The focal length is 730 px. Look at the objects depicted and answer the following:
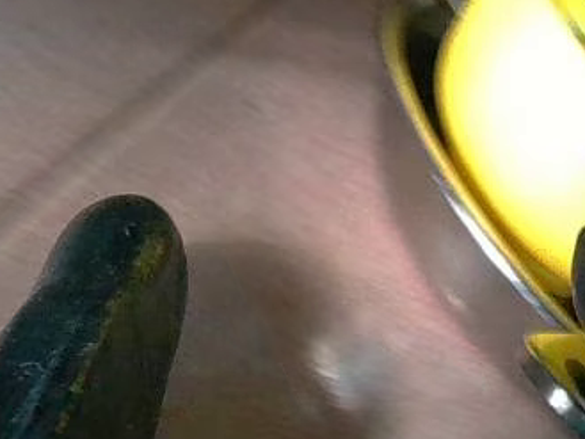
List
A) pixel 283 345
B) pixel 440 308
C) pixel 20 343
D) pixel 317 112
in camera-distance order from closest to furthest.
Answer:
1. pixel 20 343
2. pixel 283 345
3. pixel 440 308
4. pixel 317 112

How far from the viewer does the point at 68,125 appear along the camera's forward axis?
135 millimetres

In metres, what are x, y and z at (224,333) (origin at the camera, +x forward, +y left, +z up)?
(0.122, 0.011, -0.019)

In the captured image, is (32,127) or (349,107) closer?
(32,127)

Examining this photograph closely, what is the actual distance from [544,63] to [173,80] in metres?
0.08

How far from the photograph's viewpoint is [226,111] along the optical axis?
164 mm

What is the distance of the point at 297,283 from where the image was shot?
0.14 m

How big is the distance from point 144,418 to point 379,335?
0.07 metres

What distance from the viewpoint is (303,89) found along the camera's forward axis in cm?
18.7

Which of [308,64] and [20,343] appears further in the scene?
[308,64]

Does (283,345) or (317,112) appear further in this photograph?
(317,112)

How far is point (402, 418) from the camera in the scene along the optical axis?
132mm

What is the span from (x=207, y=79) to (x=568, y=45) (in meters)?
0.08

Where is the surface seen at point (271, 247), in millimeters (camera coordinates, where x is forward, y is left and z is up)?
(143, 4, -6)

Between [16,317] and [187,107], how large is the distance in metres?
0.09

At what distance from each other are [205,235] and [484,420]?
6.7 centimetres

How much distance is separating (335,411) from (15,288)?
0.06m

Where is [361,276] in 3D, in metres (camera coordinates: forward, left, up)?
(0.151, -0.015, -0.012)

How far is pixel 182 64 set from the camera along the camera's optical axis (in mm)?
166

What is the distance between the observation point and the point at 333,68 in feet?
0.67

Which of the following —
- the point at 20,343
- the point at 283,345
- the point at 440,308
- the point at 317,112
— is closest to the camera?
the point at 20,343

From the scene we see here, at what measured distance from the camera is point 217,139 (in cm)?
15.6

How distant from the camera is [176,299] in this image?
9.5 centimetres
